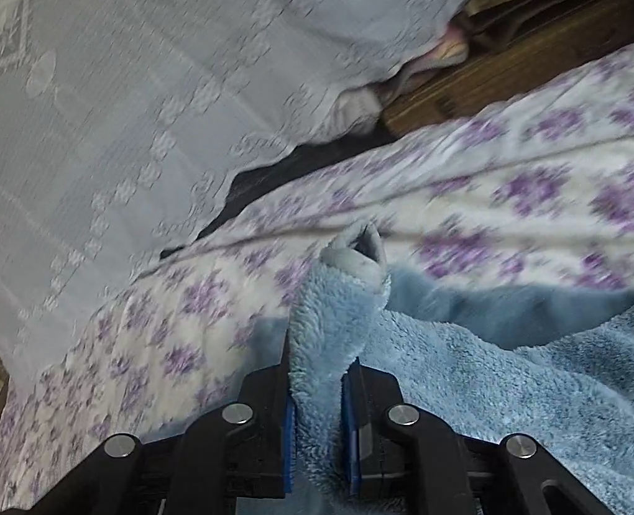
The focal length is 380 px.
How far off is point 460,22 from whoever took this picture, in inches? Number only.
17.2
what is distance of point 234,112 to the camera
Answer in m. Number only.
0.556
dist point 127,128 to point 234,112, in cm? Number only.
19.2
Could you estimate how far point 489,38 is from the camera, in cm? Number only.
44.4
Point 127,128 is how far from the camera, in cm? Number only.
56.1
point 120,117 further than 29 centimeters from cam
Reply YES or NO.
YES
